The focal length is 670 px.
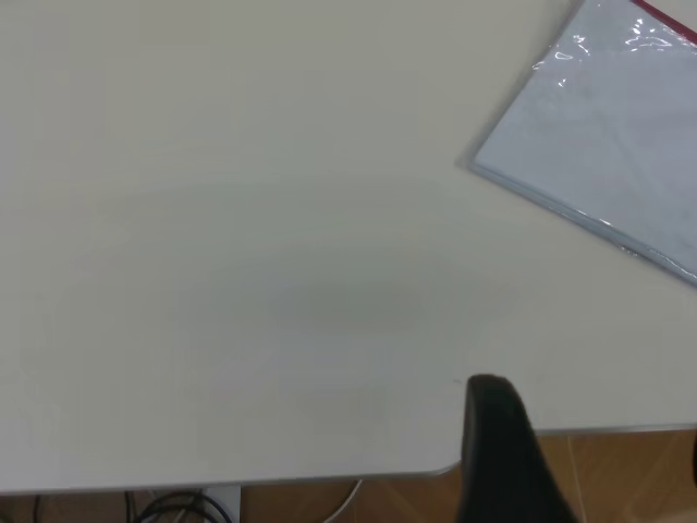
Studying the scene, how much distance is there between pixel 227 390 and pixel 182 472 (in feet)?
0.20

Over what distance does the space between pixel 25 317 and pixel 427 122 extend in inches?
13.99

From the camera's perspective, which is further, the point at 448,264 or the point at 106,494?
the point at 106,494

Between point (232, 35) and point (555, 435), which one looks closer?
point (555, 435)

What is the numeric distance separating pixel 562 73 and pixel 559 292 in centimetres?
21.4

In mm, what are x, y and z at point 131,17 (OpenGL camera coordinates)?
(-207, 232, -620)

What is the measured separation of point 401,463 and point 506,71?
360mm

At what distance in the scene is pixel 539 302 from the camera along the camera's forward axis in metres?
0.51

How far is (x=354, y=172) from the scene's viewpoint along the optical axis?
0.56 meters

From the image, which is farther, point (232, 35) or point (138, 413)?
point (232, 35)

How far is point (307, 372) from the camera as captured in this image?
0.48 m

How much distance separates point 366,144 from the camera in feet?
1.86

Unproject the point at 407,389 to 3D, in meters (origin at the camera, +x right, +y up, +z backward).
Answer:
(0.037, -0.086, -0.479)

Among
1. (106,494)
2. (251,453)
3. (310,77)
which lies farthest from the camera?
(106,494)

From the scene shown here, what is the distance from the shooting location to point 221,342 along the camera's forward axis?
49.0 cm

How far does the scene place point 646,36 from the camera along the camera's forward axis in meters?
0.62

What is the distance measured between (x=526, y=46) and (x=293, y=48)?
0.21 metres

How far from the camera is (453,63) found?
1.990ft

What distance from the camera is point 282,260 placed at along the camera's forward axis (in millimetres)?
519

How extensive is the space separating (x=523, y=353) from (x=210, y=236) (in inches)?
10.06

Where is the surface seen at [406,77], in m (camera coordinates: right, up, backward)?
(0.045, 0.172, -0.599)

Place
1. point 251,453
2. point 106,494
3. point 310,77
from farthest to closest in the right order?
point 106,494, point 310,77, point 251,453

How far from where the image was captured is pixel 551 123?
0.58 metres
